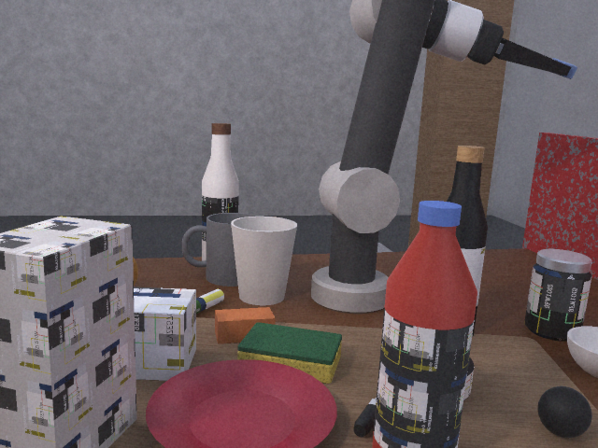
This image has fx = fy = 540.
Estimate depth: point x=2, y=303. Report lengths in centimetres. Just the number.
35.2

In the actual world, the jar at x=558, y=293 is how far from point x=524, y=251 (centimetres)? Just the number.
44.4

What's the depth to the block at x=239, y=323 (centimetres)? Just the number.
61.4

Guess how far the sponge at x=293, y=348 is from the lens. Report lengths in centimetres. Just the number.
55.2

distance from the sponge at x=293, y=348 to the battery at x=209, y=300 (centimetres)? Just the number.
19.3

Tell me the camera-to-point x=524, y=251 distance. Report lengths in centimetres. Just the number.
107.1

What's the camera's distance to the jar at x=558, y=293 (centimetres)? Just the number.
64.9

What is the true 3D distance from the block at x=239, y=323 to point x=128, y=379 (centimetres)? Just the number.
18.4

